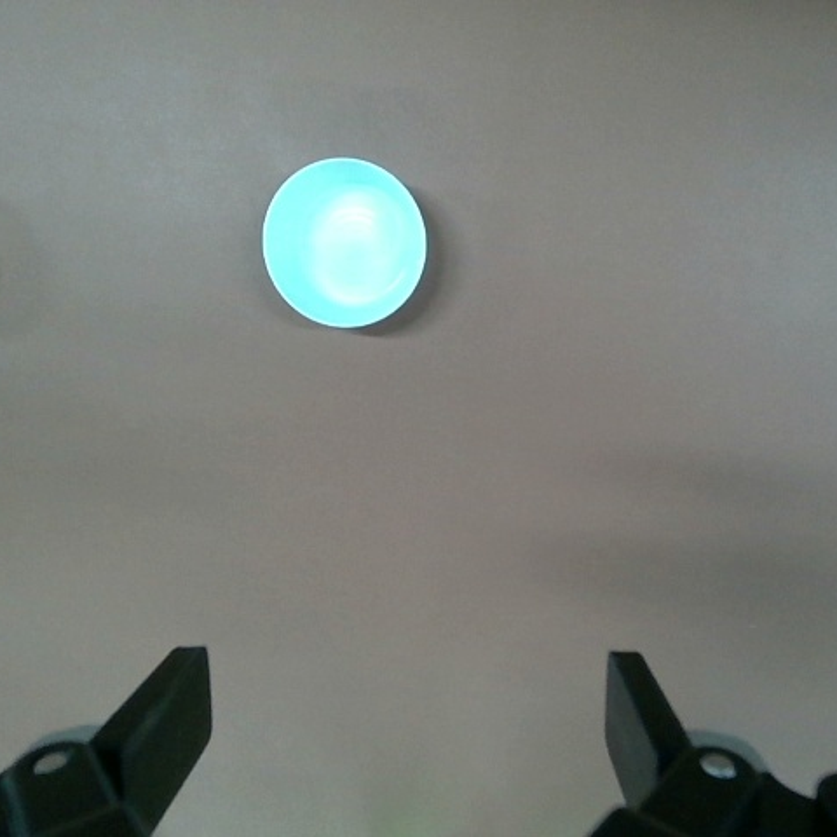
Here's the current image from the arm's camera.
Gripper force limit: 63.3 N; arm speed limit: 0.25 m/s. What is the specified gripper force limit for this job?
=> 63.3 N
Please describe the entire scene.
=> A light turquoise bowl with a bright interior rests on a plain greyish-brown surface, casting a shadow to its lower right. Two black gripper fingers extend into view from the bottom left and bottom right corners. The rest of the surface is empty apart from some soft shadows.
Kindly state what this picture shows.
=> The picture shows a small round turquoise bowl on a plain greyish-brown surface, with two dark gripper fingers visible at the lower edge.
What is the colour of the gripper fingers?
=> Black
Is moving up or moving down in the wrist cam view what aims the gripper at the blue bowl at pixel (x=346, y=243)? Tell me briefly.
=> In the picture, up.
